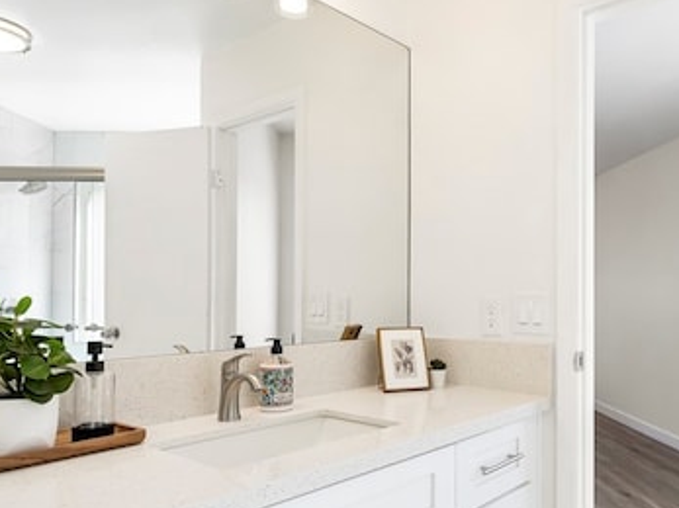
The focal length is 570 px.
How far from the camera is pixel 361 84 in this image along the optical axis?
6.32 feet

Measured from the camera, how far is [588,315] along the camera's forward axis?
148cm

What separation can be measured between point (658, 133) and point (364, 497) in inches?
155

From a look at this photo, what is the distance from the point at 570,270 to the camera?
1480 millimetres

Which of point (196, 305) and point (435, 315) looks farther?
point (435, 315)

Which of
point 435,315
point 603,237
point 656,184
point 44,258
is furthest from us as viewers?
point 603,237

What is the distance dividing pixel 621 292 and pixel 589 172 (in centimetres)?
387

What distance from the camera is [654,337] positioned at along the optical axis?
4.30 meters

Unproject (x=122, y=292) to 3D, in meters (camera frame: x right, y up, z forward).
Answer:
(-0.46, -0.09, 1.35)

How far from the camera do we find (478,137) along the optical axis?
1.79 meters

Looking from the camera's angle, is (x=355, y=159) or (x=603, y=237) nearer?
(x=355, y=159)

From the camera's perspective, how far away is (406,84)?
2.04 m

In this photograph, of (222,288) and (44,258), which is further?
(222,288)

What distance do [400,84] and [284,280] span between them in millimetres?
820

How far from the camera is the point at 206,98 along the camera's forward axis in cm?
154

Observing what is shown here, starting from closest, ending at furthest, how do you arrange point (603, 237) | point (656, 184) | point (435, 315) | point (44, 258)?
point (44, 258) < point (435, 315) < point (656, 184) < point (603, 237)

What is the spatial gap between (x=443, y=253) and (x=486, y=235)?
180 millimetres

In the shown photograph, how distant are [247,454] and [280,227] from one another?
66 cm

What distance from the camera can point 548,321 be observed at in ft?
5.03

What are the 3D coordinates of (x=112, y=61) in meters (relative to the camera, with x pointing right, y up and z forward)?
(-0.48, 0.41, 1.41)

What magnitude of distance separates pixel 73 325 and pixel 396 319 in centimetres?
98

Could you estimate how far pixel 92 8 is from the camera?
4.61ft

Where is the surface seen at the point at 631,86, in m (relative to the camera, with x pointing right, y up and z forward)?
(1.64, 0.94, 3.09)
